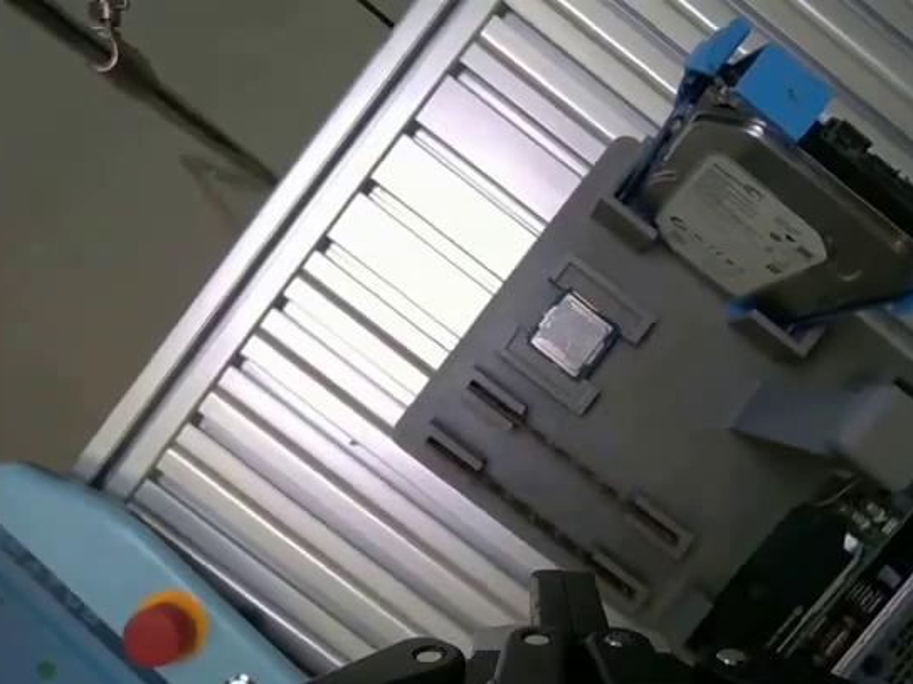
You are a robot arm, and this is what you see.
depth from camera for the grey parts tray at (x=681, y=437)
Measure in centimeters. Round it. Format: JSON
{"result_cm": 36}
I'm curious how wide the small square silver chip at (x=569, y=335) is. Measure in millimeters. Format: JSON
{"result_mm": 35}
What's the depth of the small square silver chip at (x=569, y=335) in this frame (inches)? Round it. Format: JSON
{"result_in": 14}
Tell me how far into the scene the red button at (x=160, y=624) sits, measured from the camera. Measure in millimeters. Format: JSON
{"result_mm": 318}
